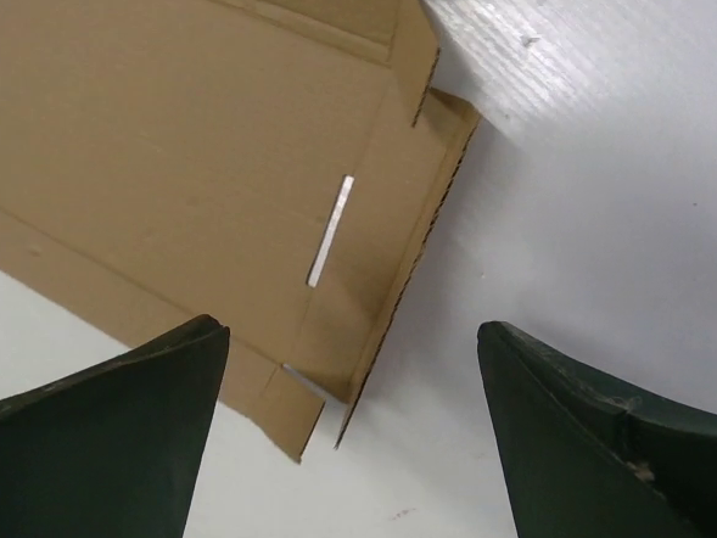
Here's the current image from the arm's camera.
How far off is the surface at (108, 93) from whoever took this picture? 22.0 centimeters
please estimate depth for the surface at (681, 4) 13.4 centimeters
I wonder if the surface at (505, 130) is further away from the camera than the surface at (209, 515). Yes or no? No
